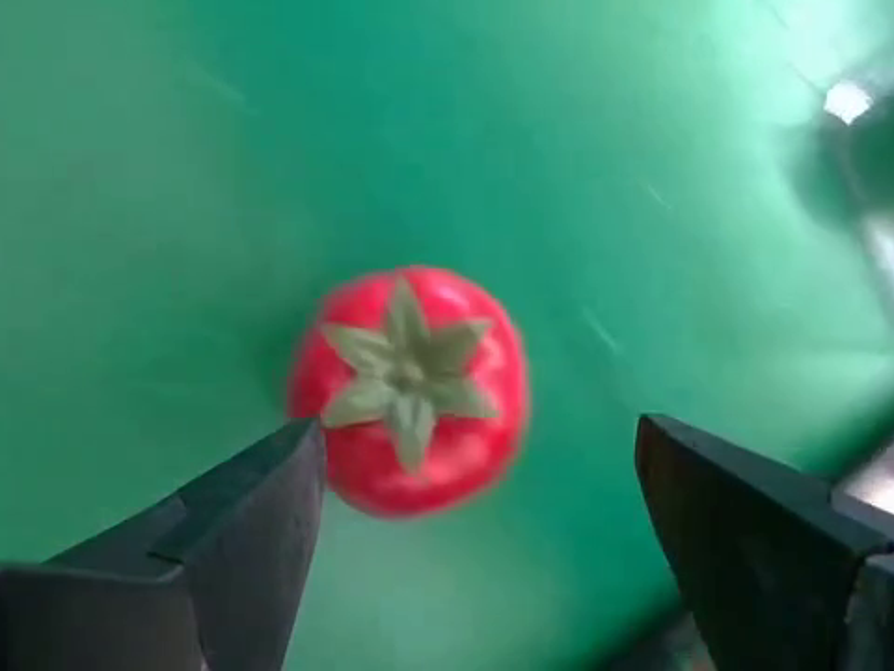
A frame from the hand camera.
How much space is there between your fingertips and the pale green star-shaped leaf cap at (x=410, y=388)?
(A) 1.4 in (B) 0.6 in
A

